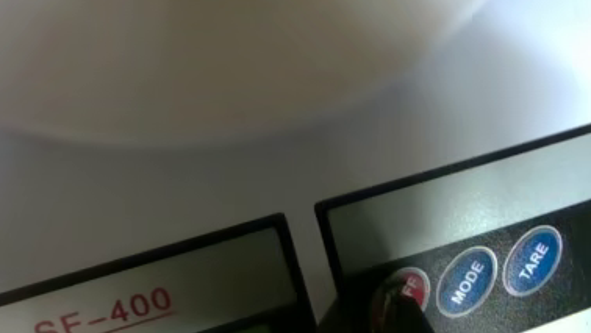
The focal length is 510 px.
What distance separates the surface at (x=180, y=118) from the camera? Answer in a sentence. The z-distance from the camera to the surface at (x=180, y=118) is 8.5 centimetres.
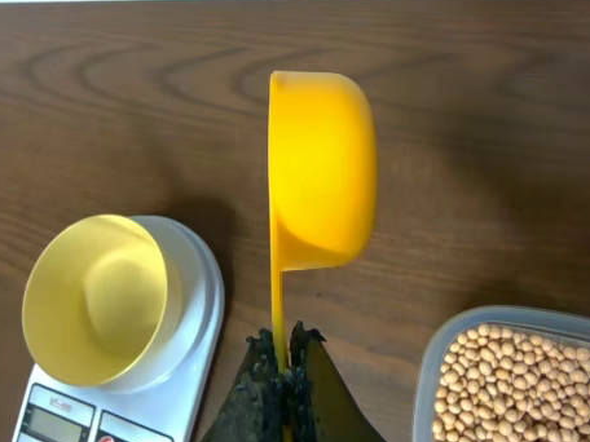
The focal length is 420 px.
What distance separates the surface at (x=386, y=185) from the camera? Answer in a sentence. The z-distance from the camera to the surface at (x=386, y=185) is 35.3 centimetres.
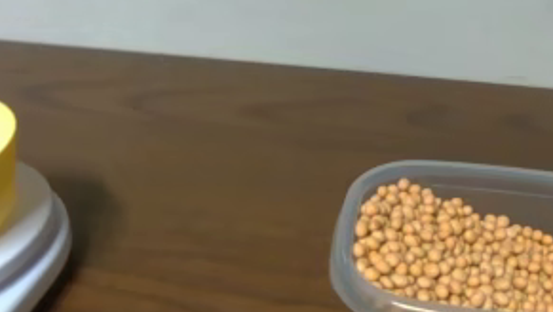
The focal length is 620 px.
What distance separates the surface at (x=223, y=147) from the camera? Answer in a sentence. The z-distance from the camera to the surface at (x=223, y=147) is 49.2 centimetres.
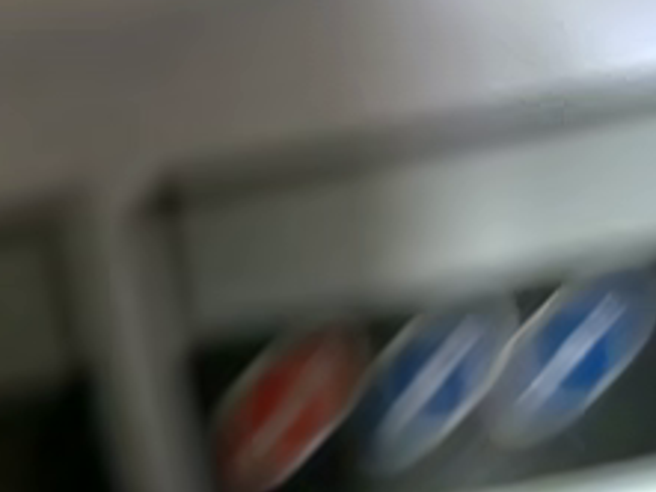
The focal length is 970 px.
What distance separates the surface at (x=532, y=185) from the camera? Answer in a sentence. The z-distance from the camera to the surface at (x=532, y=185) is 9.8 centimetres.
